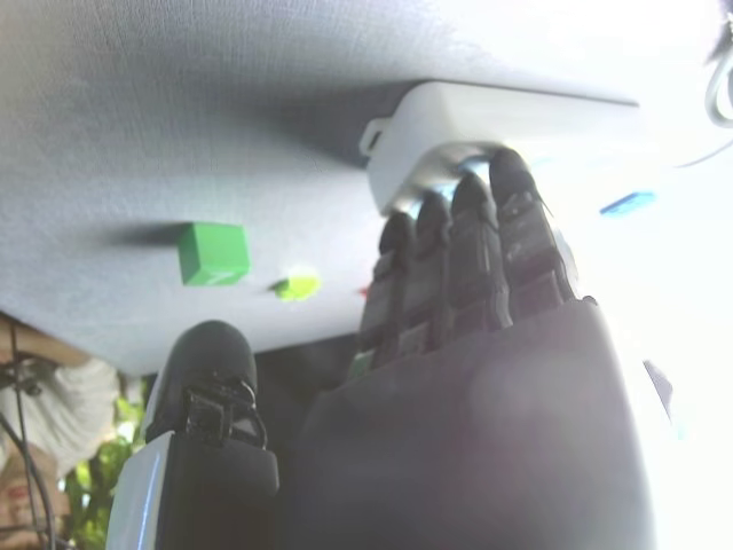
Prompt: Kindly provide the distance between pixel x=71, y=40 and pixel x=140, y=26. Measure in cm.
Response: about 2.0 centimetres

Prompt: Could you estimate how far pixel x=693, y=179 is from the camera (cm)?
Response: about 41.7 centimetres

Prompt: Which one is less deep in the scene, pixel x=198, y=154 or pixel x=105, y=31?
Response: pixel x=105, y=31

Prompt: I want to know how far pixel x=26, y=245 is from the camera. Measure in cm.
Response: about 20.1 centimetres

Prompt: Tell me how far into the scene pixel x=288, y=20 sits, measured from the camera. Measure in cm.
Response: about 11.9 centimetres

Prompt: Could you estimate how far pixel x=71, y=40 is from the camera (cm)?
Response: about 10.6 centimetres

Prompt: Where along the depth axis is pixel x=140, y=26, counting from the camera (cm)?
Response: about 10.8 centimetres

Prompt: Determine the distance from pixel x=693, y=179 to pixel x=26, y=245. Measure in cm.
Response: about 58.7 centimetres

